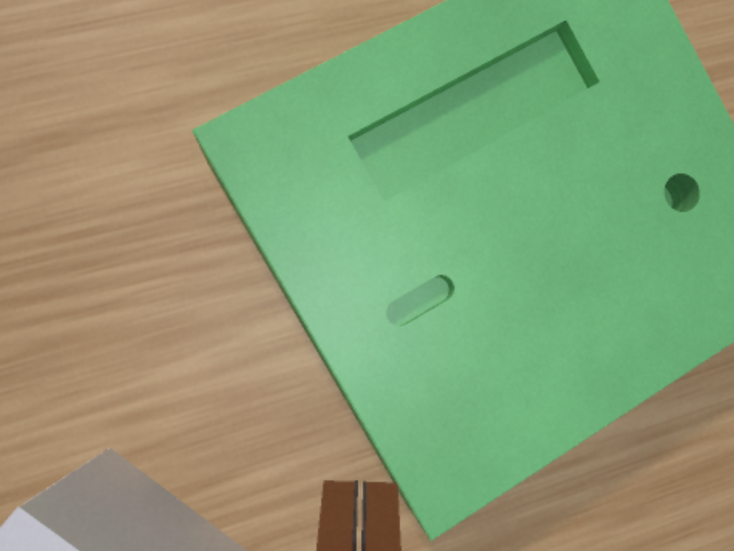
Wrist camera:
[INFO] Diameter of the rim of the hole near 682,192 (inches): 0.5
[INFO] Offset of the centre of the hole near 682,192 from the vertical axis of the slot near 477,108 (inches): 2.8
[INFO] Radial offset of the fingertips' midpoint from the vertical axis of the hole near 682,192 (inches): 5.3
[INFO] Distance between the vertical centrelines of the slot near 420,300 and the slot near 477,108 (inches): 2.4
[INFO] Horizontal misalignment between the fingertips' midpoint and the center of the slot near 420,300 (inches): 2.0
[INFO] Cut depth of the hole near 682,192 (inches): 0.5
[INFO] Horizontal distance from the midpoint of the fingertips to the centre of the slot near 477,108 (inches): 4.4
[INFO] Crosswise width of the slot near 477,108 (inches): 0.9
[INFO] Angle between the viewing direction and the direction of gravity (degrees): 10
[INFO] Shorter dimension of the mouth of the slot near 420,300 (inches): 0.3
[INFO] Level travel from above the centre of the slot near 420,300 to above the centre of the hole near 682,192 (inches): 3.6
